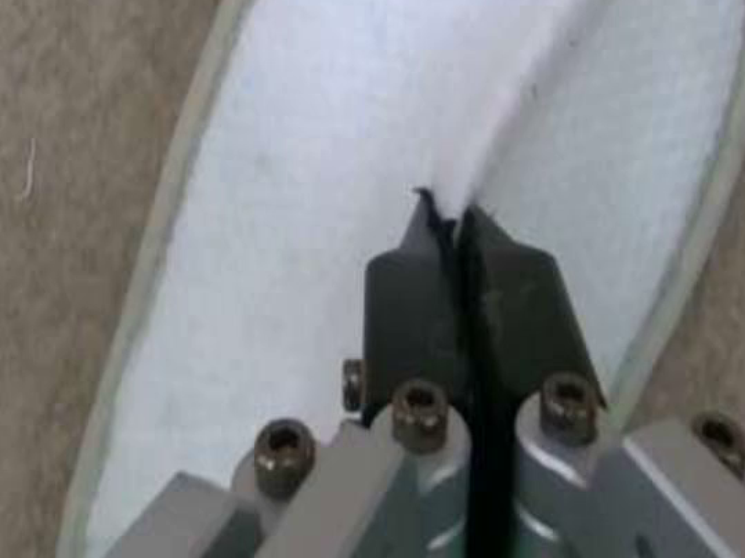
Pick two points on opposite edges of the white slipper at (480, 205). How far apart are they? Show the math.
Real size ≈ 14.1 cm
Endpoints: (179, 117), (698, 269)
Size in the image = √((698 − 179)² + (269 − 117)²) = 541 px
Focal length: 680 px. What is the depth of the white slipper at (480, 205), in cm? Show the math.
Depth = focal length × real size ÷ size in the image = 680 × 14.1 ÷ 541 = 17.7 cm
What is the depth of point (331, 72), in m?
0.18
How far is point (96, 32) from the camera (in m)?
0.21
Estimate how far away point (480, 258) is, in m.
0.12
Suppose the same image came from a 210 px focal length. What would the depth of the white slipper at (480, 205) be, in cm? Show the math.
Depth = focal length × real size ÷ size in the image = 210 × 14.1 ÷ 541 = 5.5 cm
